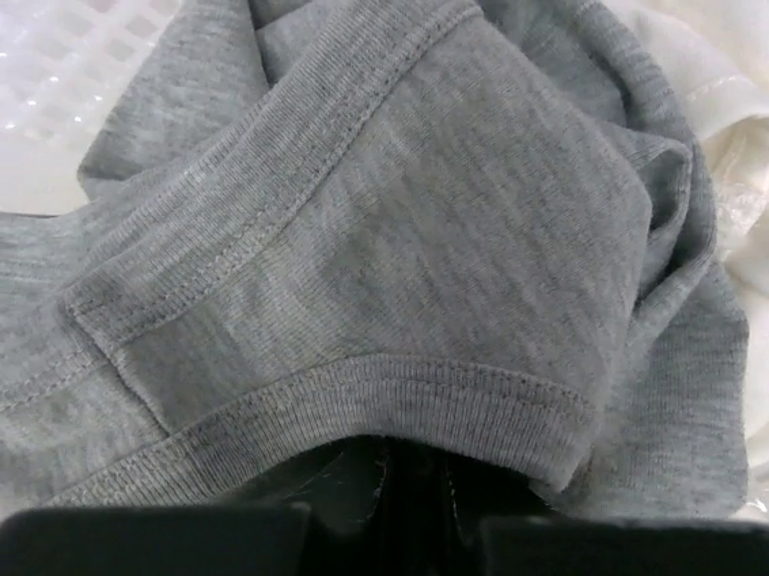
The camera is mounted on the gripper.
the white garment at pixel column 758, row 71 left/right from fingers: right: 84 millimeters
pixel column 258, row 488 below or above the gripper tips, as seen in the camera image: below
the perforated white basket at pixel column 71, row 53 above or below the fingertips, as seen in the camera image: above
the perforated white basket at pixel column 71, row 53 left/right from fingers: left: 139 millimeters
